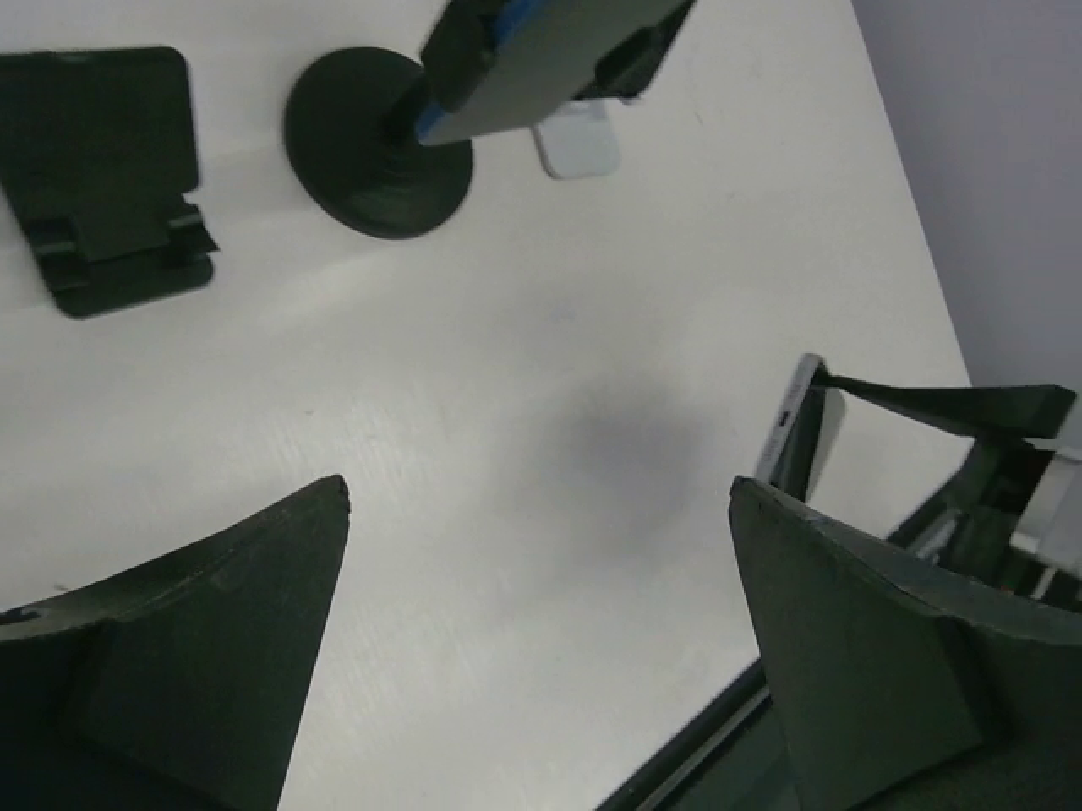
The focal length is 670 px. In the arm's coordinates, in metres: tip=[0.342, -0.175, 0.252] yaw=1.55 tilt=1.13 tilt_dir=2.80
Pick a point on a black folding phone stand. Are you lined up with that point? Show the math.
Black folding phone stand: pixel (98, 164)
Going straight down, the gripper lands at: (286, 504)
Offset right in the image: about -0.095 m
Offset up in the image: about 0.126 m
Image right, in the arm's axes = (cos(yaw), sin(yaw)) = (cos(1.55), sin(1.55)) = (0.021, 1.000)
Image up, in the arm's axes = (-sin(yaw), cos(yaw)) = (-1.000, 0.021)
Move = offset right * image right + offset up * image up = -0.095 * (0.021, 1.000) + 0.126 * (-1.000, 0.021) = (-0.128, -0.092) m
New position = tip + move = (0.342, -0.175) + (-0.128, -0.092) = (0.214, -0.267) m
Length of the move = sqrt((-0.128)^2 + (-0.092)^2) = 0.158 m
Lined up (within 0.02 m)? 0.158 >= 0.02, so no
